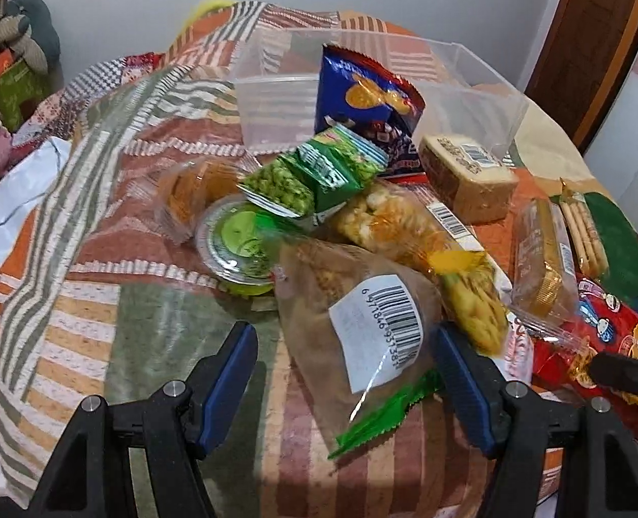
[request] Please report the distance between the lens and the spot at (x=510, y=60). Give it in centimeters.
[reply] Around 158.2 cm.
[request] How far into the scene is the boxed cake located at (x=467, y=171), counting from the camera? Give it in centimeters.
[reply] Estimated at 19.1 cm.
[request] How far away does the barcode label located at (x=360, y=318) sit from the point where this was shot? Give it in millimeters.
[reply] It's about 92 mm away.
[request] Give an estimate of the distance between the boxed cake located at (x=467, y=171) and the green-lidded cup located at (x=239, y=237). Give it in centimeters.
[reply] About 15.5 cm.
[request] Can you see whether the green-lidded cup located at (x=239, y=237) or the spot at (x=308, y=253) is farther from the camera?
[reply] The farther one is the green-lidded cup located at (x=239, y=237).
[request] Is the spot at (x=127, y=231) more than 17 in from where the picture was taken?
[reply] No
